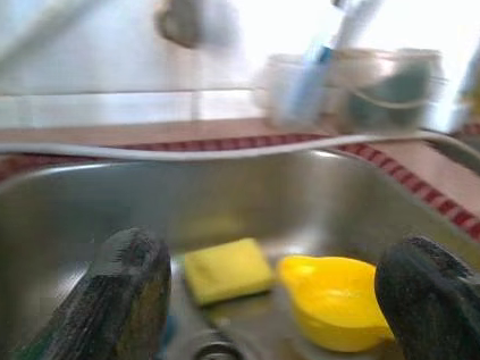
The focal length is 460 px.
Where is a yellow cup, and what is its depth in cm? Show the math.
Location: (336, 301)
Edges: (322, 257), (347, 353)
Span in pixels = √((347 - 322)² + (353 - 257)²) = 99 px
Real span ≈ 10.3 cm
Distance = focal length × real span / span in pixels = 460 × 10.3 / 99 = 47.9 cm
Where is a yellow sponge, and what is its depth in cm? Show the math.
Location: (227, 268)
Edges: (187, 281), (268, 262)
Span in pixels = √((268 - 187)² + (281 - 262)²) = 83 px
Real span ≈ 9.5 cm
Distance = focal length × real span / span in pixels = 460 × 9.5 / 83 = 52.7 cm
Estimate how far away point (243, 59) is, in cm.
53.5
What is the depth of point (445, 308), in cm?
7.4
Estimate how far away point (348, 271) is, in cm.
47.5
